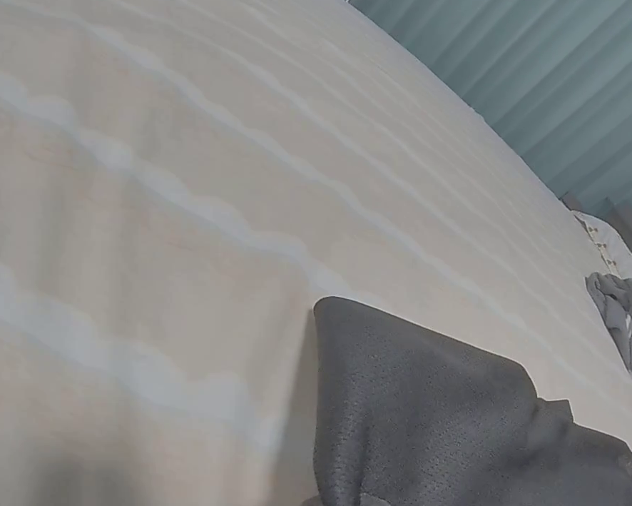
Is point x=33, y=284 farther from the camera than point x=362, y=73, or is it the other way around?
[A] point x=33, y=284
[B] point x=362, y=73
Answer: B
Checking: how far is point x=558, y=61 from my camera right now?
[A] 2183 millimetres
[B] 1255 millimetres
Answer: B
Give me the direct distance from point x=564, y=348 to point x=362, y=73.
[A] 404 millimetres
[B] 833 millimetres
[C] 196 millimetres
Answer: A
From the camera's viewpoint, is point x=374, y=199 closer in than point x=444, y=36?
[A] No
[B] Yes
Answer: B
